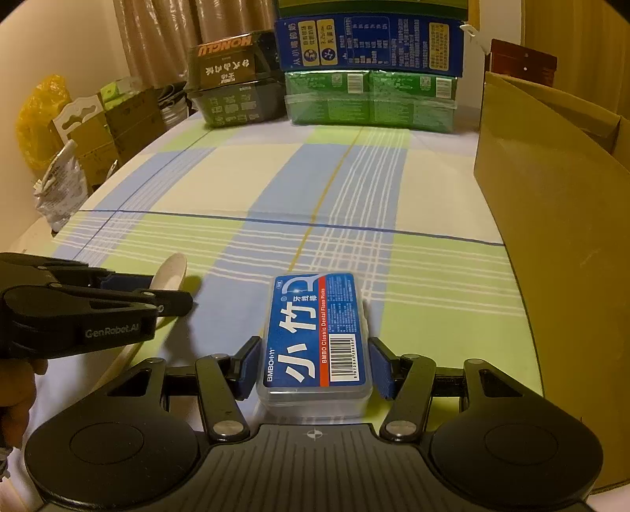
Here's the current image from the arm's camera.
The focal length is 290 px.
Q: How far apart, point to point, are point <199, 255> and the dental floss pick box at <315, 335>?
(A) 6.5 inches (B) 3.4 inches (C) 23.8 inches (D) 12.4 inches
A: A
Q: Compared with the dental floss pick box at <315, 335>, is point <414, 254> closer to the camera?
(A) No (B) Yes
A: A
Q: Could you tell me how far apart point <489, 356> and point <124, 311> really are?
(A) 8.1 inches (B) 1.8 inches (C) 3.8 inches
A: A
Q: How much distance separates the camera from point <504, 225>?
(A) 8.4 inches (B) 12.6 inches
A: A
